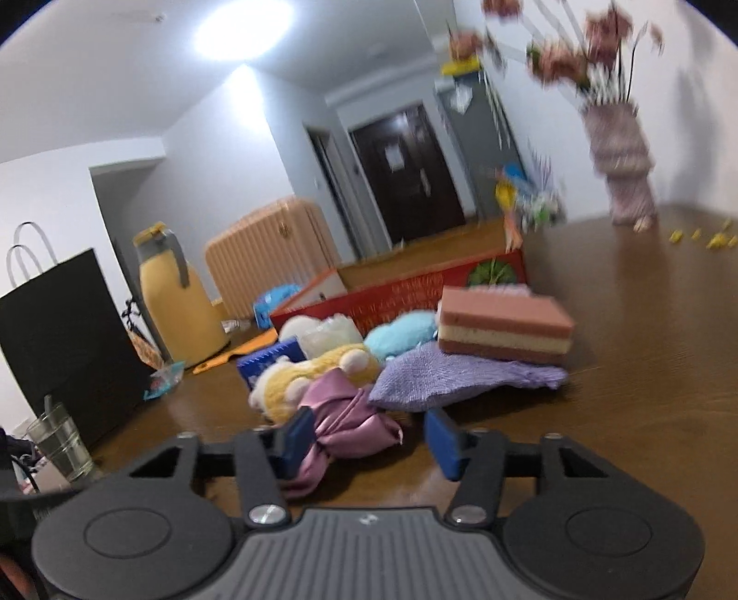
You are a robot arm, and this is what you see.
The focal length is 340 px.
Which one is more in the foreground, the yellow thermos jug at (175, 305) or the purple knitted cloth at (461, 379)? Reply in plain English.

Of the yellow thermos jug at (175, 305) and the purple knitted cloth at (461, 379), the camera is closer to the purple knitted cloth.

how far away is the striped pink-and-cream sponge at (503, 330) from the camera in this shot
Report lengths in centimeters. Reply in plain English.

The striped pink-and-cream sponge at (503, 330) appears at a camera distance of 22.5 cm.

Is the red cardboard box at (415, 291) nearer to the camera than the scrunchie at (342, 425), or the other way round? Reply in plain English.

Weighing the scrunchie at (342, 425) against the red cardboard box at (415, 291) for camera distance, the nearer is the scrunchie.

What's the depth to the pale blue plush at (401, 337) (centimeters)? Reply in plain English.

From the viewpoint of this photo, the pale blue plush at (401, 337) is 32.1 cm away.

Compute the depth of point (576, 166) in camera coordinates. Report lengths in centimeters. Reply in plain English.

In camera coordinates, point (576, 166) has a depth of 127.1 cm.

